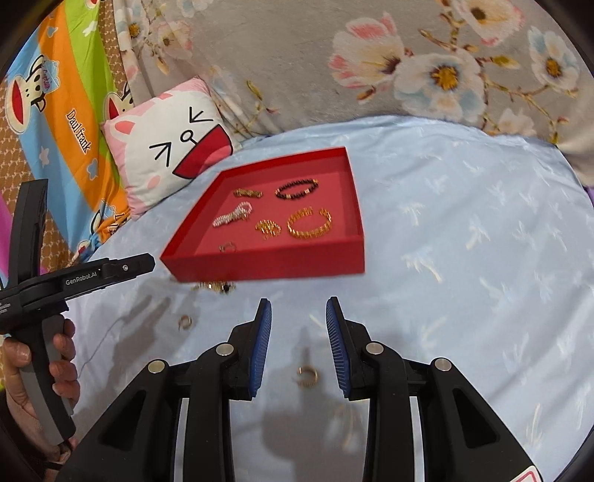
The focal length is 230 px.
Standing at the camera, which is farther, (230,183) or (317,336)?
(230,183)

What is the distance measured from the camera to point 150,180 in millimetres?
486

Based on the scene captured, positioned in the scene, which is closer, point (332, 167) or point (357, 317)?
point (357, 317)

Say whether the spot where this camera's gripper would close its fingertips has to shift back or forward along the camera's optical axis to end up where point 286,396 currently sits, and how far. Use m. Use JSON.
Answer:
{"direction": "forward", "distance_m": 0.030}

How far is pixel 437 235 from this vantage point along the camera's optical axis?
0.793 feet

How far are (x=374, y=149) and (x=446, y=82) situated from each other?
0.253 metres

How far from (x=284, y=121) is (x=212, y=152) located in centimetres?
21.7

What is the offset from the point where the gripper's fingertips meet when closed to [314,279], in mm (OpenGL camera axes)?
(16, 5, -113)

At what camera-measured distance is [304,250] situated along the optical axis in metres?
0.214

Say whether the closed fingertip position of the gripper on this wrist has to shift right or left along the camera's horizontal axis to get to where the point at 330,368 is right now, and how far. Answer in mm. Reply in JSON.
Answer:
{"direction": "right", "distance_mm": 26}

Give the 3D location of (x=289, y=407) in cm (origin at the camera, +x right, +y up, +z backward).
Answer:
(-0.7, -12.6, -15.2)

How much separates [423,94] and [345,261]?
1.505 feet

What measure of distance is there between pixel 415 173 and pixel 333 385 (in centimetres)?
33.9

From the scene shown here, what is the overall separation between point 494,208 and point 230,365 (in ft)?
1.174

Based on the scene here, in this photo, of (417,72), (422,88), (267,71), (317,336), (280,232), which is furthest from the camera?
(267,71)

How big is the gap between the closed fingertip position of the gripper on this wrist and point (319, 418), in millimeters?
95

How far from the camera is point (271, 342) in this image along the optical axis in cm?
20.0

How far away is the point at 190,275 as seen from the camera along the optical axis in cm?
26.6

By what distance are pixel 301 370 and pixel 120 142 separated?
27.03 inches

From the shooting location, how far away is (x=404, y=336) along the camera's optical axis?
0.173 metres

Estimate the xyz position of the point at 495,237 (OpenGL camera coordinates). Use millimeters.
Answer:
(247, 15, -210)

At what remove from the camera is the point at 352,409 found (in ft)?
0.462

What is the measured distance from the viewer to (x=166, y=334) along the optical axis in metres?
0.228

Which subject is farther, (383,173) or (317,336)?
(383,173)

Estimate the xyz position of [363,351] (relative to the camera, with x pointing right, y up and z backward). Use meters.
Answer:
(0.024, -0.037, -0.076)

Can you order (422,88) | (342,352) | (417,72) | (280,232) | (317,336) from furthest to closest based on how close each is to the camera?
(422,88), (417,72), (280,232), (317,336), (342,352)

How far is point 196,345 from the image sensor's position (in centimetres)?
21.1
